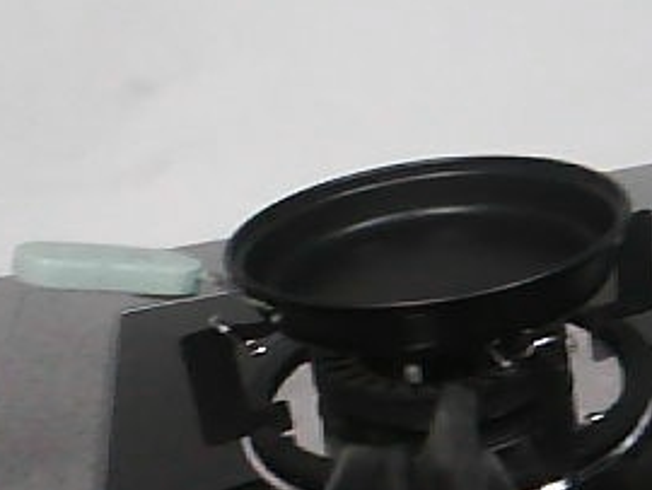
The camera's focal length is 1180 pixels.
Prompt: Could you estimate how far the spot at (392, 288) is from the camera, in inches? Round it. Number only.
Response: 20

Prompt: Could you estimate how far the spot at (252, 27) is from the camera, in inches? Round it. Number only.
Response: 29

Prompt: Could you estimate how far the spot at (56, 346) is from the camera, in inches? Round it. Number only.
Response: 26

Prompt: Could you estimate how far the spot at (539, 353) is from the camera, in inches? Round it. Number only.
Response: 17

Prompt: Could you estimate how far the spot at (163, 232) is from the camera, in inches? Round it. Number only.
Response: 30

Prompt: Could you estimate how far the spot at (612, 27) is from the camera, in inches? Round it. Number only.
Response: 29

